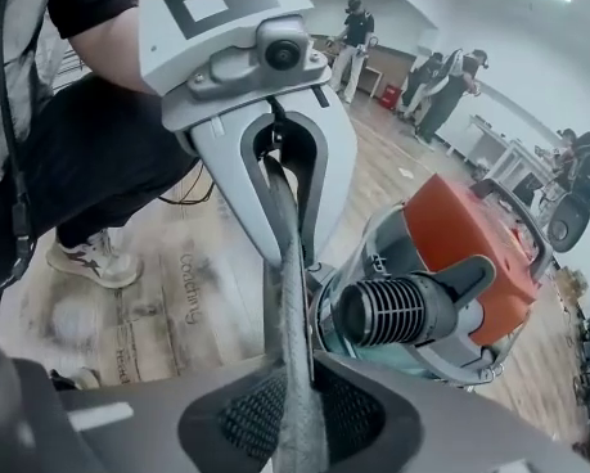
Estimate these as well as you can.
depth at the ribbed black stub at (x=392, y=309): 120mm.
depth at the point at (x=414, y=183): 1280mm.
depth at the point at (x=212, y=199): 693mm.
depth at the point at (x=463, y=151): 2904mm.
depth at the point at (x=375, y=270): 212mm.
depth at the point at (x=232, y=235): 608mm.
